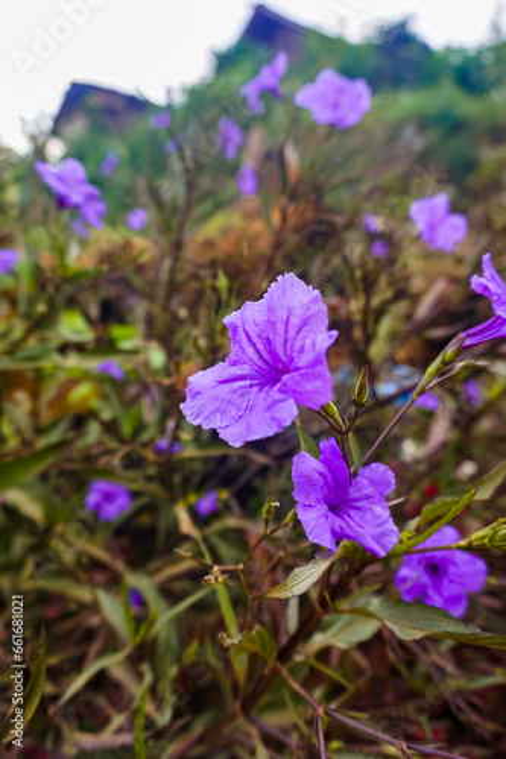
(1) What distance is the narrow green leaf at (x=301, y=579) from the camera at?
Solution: 9.0 inches
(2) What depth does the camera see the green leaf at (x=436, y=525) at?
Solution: 9.1 inches
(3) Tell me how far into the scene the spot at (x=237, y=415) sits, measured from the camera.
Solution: 8.9 inches
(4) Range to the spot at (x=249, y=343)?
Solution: 9.2 inches
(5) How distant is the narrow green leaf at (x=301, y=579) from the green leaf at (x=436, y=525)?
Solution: 1.8 inches
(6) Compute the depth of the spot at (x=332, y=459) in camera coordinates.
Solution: 9.0 inches
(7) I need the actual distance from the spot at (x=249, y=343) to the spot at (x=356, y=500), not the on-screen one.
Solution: 2.3 inches
